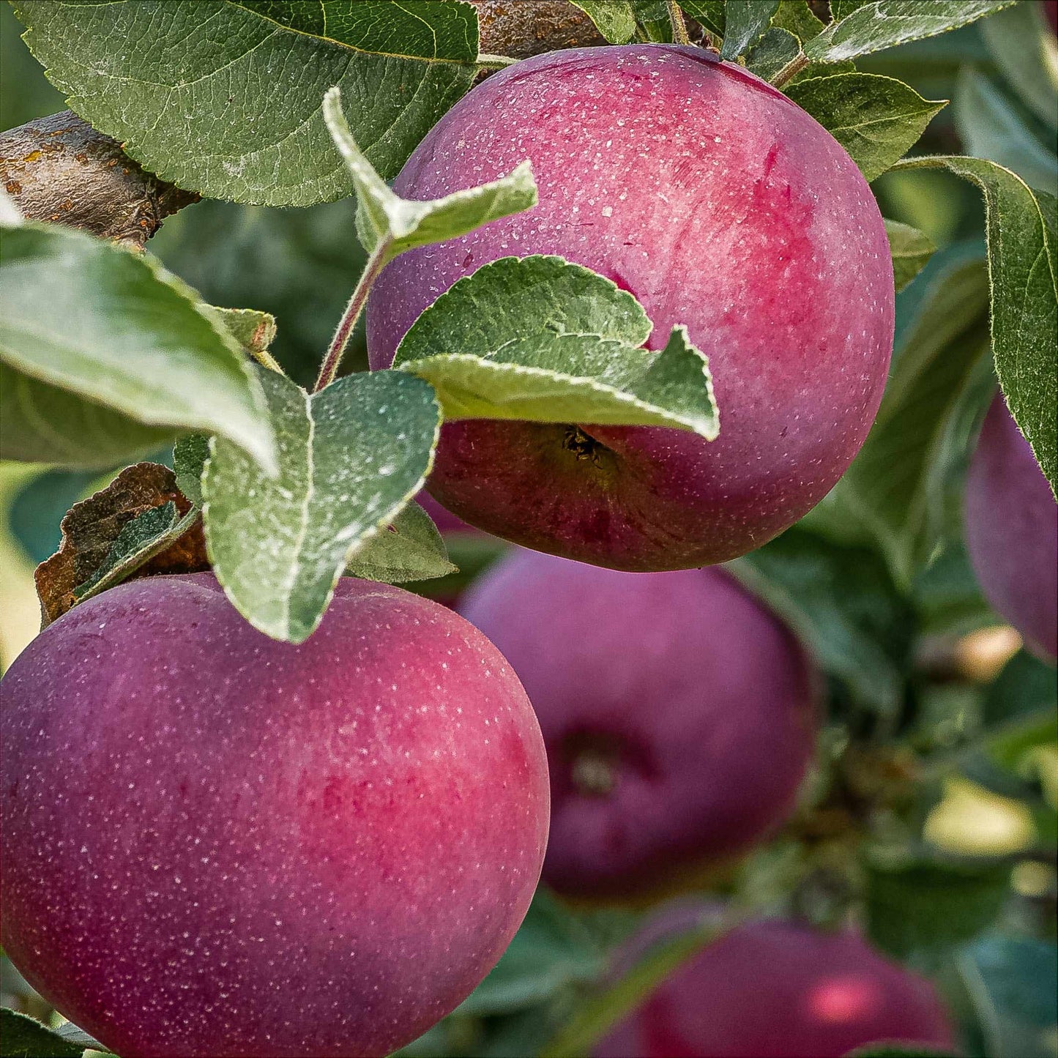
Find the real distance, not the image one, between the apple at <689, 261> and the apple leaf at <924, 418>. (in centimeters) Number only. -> 19.6
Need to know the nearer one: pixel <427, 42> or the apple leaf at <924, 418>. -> pixel <427, 42>
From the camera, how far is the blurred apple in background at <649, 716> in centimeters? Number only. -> 47.6
